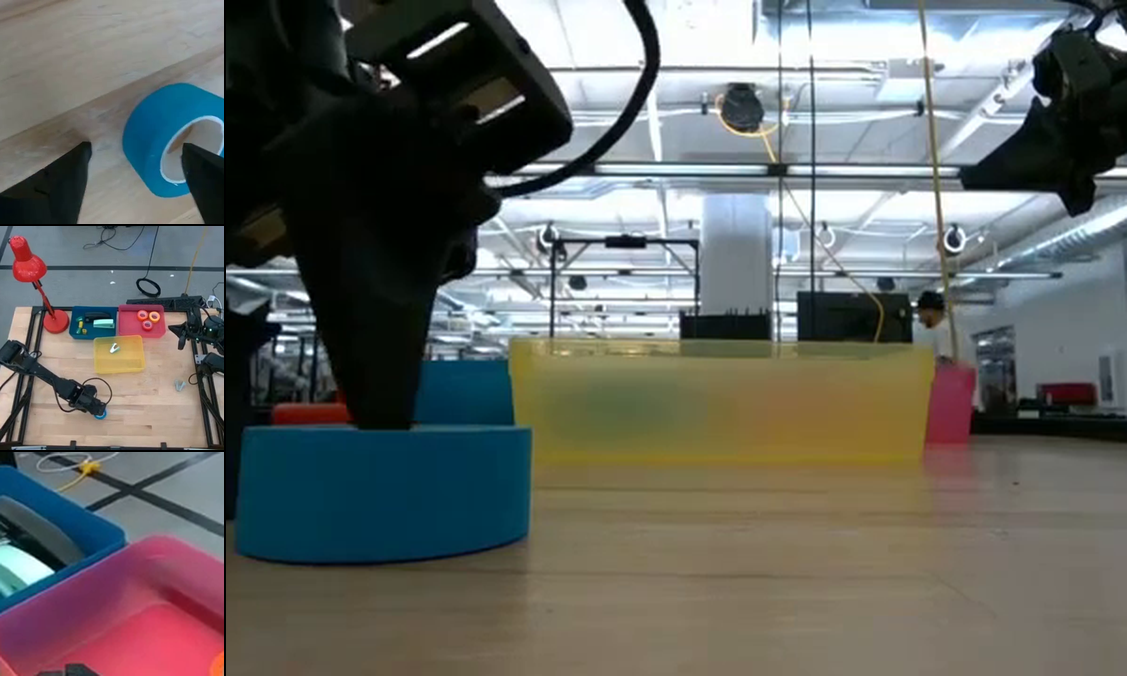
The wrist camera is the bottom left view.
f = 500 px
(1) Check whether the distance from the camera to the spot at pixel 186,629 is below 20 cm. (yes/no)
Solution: no
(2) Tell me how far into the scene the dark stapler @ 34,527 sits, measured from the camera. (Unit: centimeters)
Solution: 50.1 cm
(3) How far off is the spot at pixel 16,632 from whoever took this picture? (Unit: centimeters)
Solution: 39.0 cm
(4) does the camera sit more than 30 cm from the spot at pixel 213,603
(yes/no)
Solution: yes
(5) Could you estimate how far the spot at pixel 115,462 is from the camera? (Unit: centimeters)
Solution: 277.3 cm
